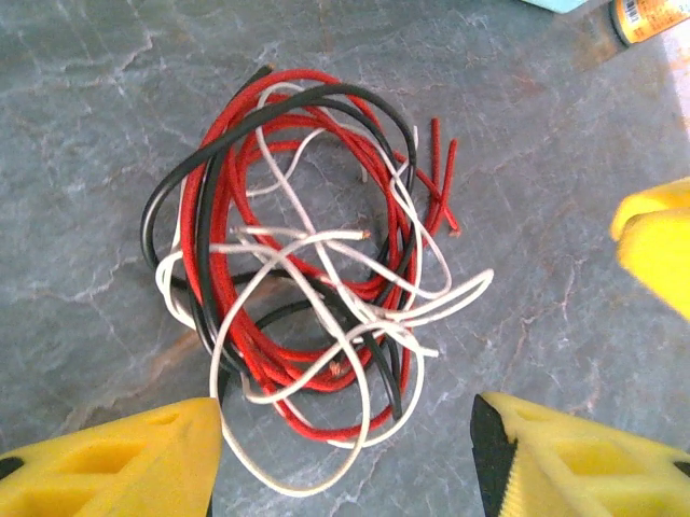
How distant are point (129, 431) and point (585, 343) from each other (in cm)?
28.4

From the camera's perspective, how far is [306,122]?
0.539 ft

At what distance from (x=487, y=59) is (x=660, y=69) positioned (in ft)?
1.138

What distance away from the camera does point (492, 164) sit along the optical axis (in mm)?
250

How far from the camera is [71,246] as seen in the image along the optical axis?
12.1 cm

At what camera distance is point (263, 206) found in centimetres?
15.9

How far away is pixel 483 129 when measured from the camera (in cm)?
25.1

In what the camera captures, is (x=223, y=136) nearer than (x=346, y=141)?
Yes

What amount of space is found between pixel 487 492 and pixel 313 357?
0.255ft

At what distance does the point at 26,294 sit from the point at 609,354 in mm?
329

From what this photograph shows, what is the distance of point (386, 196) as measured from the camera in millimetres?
176

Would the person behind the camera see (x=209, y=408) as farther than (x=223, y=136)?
No

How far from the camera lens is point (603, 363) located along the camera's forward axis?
284 mm

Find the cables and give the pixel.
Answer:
(314, 292)

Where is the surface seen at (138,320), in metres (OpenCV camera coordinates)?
(-0.061, 0.018, 0.128)

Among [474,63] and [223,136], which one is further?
[474,63]

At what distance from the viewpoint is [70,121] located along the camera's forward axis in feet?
0.415

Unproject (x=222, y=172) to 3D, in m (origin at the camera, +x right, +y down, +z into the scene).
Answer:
(-0.035, -0.026, 0.125)
